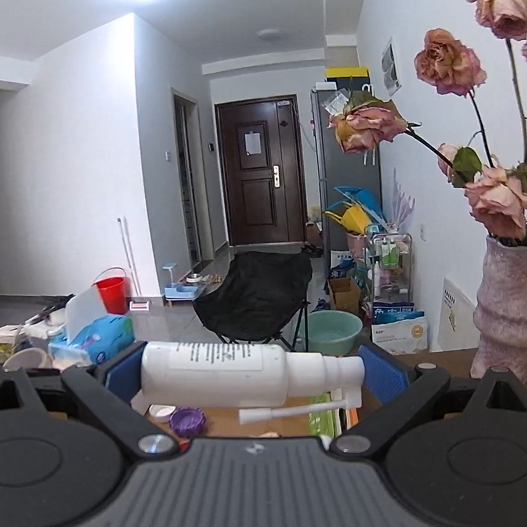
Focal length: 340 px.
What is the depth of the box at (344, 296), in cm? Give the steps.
Actual size ≈ 20.0 cm
Edge pixels: (330, 296), (359, 296)
Apparent size = 359 - 330 = 29 px
Distance = focal length · actual size / apparent size = 340 · 20.0 / 29 = 234.5 cm
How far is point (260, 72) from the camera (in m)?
4.14
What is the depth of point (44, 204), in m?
2.87
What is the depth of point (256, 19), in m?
2.76
